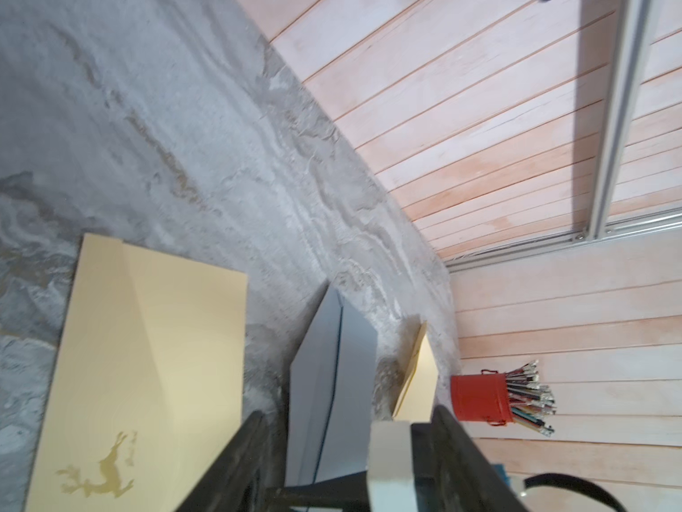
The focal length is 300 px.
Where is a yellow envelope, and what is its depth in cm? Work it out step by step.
Location: (146, 393)
Endpoints: (55, 372), (241, 412)
Apparent span = √((241 - 55)² + (412 - 372)²) = 190 px
Actual span ≈ 10.9 cm
Depth = focal length · actual span / apparent span = 300 · 10.9 / 190 = 17.2 cm
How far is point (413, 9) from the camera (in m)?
0.345
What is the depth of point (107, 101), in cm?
18.7
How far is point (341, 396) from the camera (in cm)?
32.0
